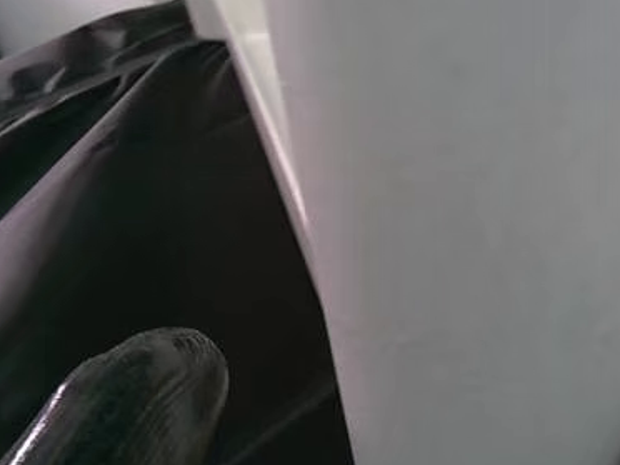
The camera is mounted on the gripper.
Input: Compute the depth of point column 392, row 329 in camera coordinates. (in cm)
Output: 6.3
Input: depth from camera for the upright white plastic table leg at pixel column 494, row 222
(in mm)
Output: 55
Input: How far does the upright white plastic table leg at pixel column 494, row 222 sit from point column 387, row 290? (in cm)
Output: 1.2
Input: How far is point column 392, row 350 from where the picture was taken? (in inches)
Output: 2.5
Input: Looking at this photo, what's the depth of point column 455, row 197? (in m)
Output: 0.055
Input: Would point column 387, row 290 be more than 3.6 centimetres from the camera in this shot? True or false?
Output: true
